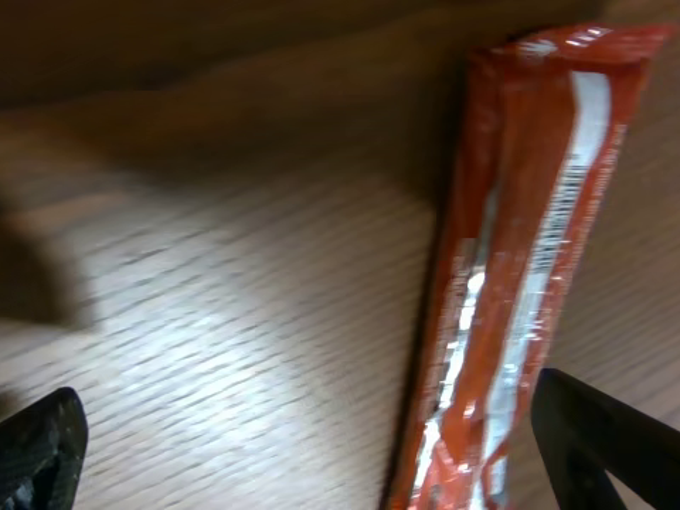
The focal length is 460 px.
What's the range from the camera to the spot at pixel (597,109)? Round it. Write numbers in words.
Twelve centimetres.

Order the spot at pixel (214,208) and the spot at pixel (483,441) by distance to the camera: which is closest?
The spot at pixel (214,208).

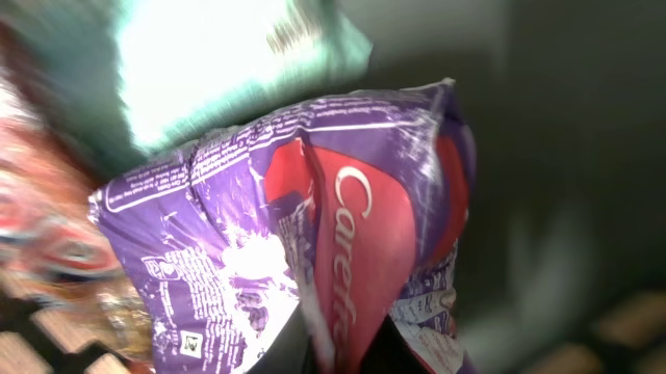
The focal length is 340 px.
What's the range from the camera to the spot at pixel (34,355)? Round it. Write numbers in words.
Fifteen centimetres.

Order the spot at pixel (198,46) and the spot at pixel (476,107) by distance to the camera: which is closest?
The spot at pixel (198,46).

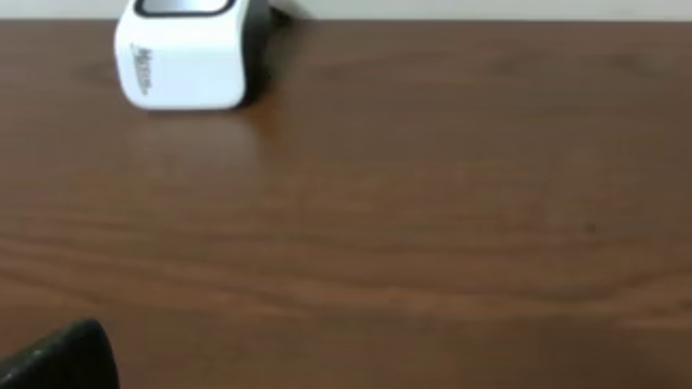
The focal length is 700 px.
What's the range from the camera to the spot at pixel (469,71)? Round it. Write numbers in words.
Fifty-two centimetres.

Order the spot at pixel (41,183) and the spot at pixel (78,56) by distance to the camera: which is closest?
The spot at pixel (41,183).

